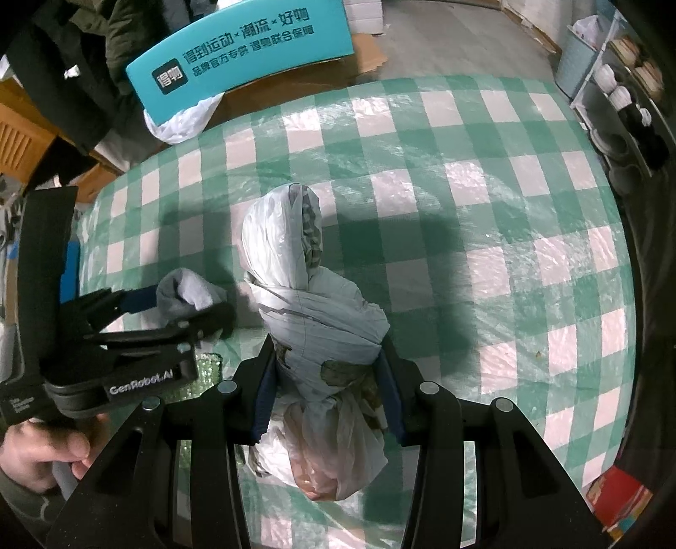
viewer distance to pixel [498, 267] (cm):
15.8
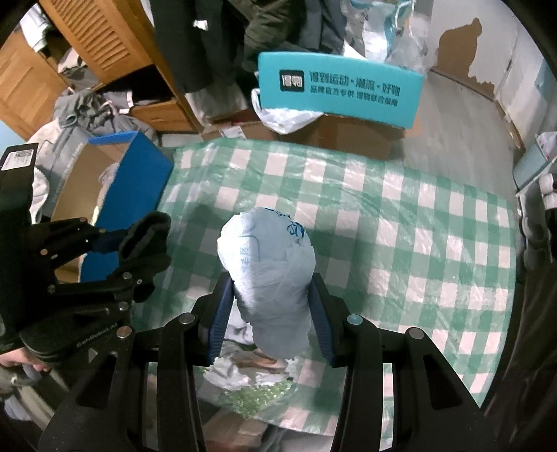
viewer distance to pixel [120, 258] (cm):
13.6
